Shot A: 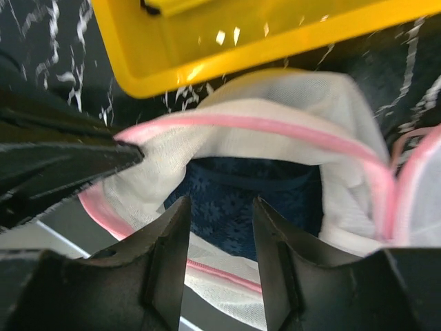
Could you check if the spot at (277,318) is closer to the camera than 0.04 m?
Nope.
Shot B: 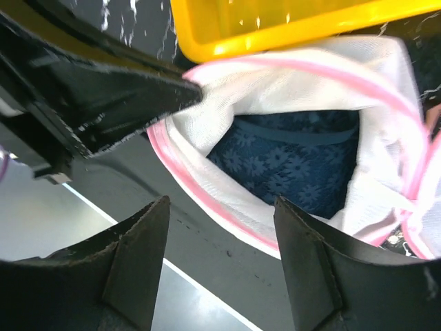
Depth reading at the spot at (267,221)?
0.182 m.
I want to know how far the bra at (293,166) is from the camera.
0.179 m.
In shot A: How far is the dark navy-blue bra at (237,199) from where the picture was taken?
0.170 m.
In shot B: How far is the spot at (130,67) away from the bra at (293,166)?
0.115 m.
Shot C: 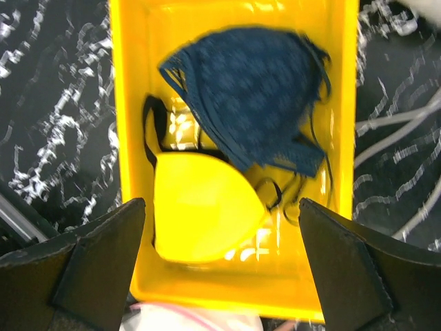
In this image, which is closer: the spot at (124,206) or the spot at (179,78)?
The spot at (124,206).
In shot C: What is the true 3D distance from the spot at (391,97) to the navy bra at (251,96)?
0.173 m.
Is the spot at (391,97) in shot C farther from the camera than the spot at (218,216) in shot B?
Yep.
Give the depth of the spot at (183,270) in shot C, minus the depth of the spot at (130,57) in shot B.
0.219 m.
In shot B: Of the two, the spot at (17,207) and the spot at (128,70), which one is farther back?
The spot at (17,207).
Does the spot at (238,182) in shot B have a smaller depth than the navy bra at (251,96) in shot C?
Yep.
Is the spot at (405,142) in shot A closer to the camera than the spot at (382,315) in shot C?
Nope.
